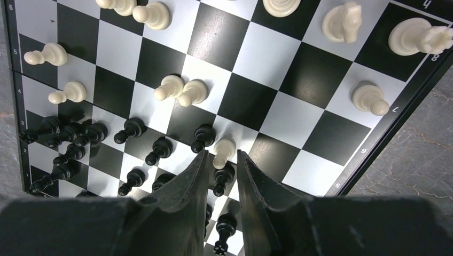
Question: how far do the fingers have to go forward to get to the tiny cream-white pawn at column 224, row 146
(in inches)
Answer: 0.4 inches

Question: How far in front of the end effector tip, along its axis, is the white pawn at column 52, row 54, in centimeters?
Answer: 6.1 centimeters

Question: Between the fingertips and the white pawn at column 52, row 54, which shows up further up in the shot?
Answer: the white pawn at column 52, row 54

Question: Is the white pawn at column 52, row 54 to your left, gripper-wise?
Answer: yes

